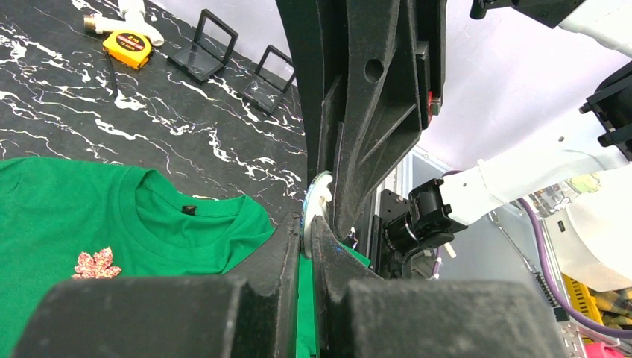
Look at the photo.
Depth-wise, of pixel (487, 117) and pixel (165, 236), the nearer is pixel (165, 236).
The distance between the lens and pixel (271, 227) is 47 cm.
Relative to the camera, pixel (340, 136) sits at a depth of 15 cm.
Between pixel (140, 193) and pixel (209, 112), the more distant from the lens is pixel (209, 112).
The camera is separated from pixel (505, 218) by 82 cm.
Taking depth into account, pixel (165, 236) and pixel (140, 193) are 6 cm apart.
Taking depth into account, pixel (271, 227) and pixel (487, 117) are 54 cm apart.
